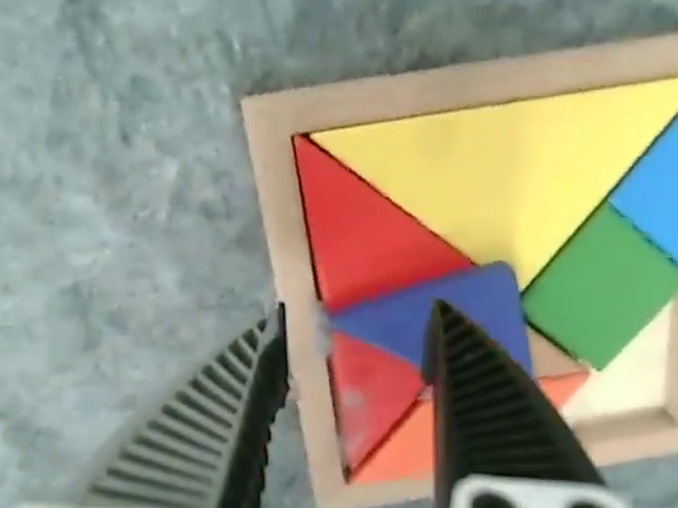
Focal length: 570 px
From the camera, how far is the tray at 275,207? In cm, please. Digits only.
14.5
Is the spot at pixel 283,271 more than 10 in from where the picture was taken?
no
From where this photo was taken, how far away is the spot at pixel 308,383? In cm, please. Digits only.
16.2
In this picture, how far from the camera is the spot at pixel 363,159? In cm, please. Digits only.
14.4
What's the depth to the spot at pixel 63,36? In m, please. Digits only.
0.135
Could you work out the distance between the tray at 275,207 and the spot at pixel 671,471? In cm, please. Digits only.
15.3
